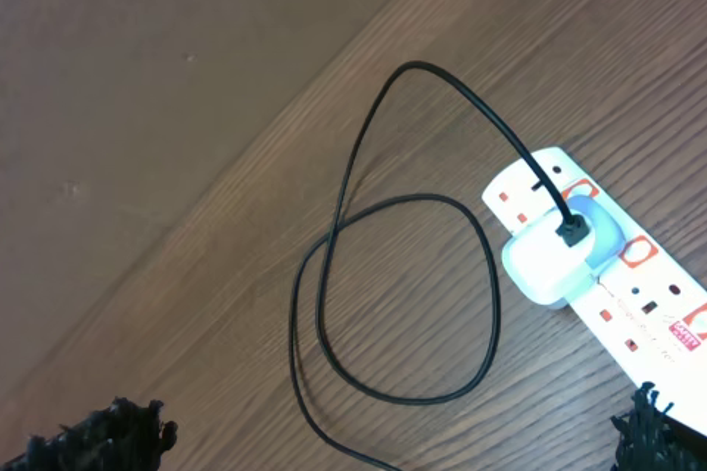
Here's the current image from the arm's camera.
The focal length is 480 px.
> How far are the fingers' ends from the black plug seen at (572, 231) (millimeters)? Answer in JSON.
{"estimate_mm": 206}
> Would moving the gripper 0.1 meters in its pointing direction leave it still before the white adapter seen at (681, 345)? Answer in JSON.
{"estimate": true}
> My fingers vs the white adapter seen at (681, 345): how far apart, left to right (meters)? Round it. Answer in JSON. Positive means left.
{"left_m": -0.16}
